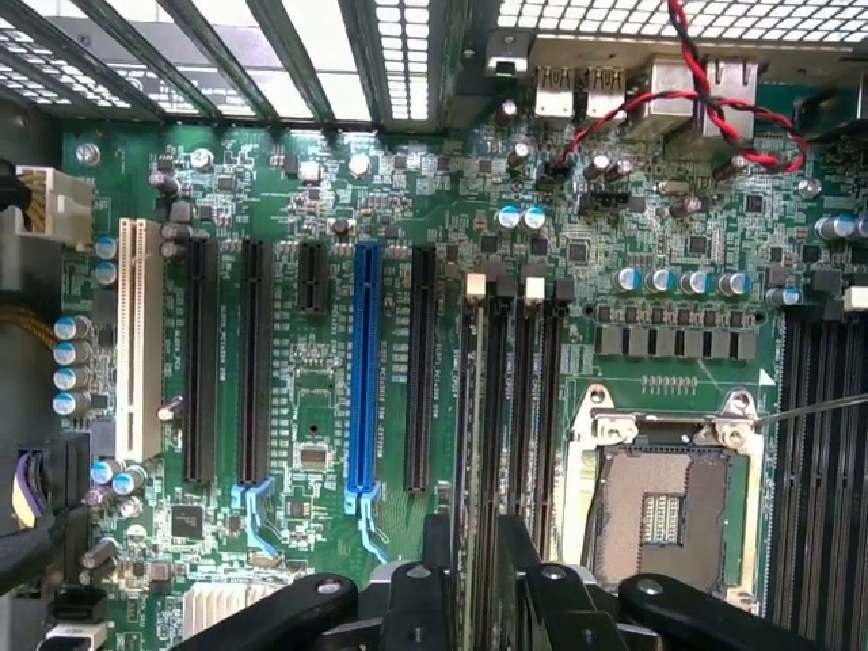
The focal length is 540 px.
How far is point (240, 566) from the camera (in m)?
0.204
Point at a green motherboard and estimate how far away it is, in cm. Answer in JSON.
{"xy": [667, 351], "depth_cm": 19.8}
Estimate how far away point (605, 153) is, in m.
0.189
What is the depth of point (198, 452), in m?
0.194
